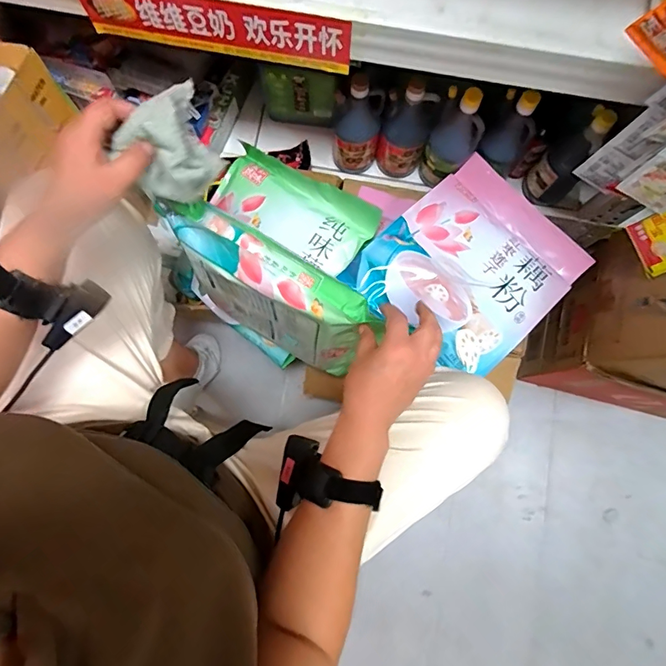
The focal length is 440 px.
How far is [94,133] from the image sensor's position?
38.5cm

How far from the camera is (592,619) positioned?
871 mm

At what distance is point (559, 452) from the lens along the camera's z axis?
941 mm

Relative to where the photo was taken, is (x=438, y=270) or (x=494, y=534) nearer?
(x=438, y=270)

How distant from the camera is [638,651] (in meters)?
0.858

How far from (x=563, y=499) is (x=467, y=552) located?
229 mm

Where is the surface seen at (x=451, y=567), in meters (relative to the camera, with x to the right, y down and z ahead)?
(0.247, 0.488, 0.913)

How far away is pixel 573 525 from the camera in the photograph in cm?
90.3

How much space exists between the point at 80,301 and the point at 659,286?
0.703 m

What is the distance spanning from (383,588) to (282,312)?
66.1 cm

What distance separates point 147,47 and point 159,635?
84.1cm

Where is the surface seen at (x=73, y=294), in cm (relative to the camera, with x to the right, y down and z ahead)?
(-24.2, -3.6, 41.0)

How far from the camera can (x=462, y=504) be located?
0.943 meters

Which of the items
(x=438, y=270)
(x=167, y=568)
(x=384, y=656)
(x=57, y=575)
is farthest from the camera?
(x=384, y=656)

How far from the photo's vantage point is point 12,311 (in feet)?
1.228

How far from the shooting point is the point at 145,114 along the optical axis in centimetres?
40.0

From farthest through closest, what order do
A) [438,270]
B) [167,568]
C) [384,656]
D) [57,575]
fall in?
1. [384,656]
2. [438,270]
3. [167,568]
4. [57,575]

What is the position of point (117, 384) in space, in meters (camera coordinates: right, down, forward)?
(-0.262, 0.063, 0.534)

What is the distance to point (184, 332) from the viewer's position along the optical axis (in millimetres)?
961

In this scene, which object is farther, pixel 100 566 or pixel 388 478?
pixel 388 478

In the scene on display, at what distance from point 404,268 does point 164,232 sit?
55.1 cm

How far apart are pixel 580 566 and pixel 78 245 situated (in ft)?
3.420

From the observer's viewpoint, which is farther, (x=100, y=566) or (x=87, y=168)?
(x=87, y=168)
